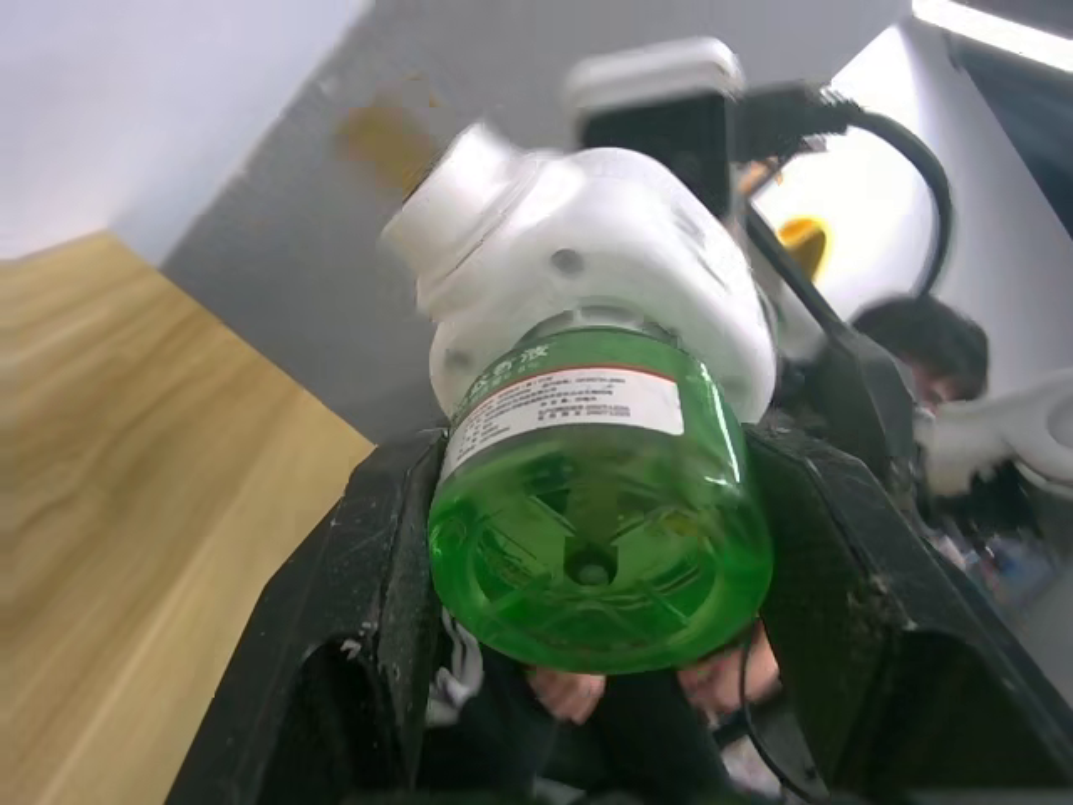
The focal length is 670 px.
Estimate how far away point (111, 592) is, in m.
0.332
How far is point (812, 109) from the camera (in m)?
0.177
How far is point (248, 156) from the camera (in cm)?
69.3
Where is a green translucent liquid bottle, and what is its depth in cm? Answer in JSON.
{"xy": [597, 535], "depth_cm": 8.0}
